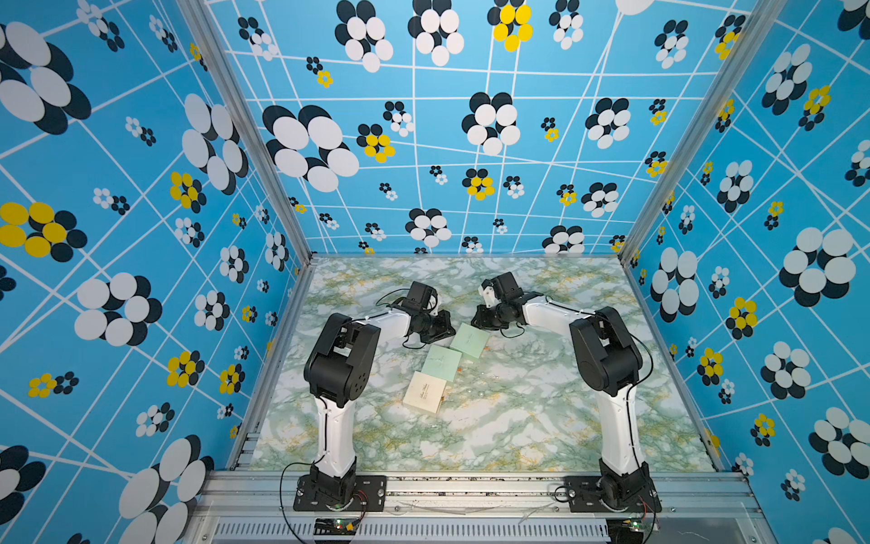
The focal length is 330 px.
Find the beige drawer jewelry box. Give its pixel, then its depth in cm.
(425, 393), 86.7 cm
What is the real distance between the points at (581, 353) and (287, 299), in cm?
97.1
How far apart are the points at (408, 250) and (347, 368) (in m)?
0.750
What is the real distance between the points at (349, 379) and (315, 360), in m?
0.071
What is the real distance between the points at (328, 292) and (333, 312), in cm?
9.0
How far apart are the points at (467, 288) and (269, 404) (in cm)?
67.6
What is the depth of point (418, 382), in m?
0.889
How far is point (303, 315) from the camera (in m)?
1.072
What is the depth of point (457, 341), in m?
0.971
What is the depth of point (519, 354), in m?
0.975
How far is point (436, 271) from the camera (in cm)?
118.3
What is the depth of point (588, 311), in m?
0.632
